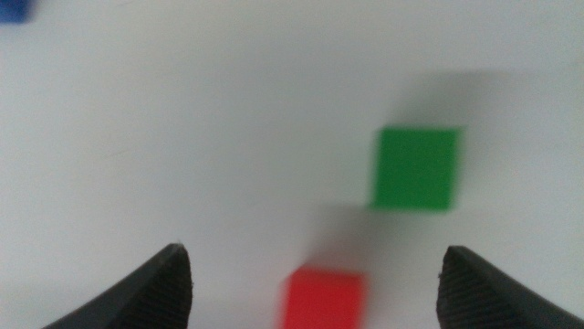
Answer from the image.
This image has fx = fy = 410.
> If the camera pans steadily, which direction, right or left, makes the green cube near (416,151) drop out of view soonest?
left
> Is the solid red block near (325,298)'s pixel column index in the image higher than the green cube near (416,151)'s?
no
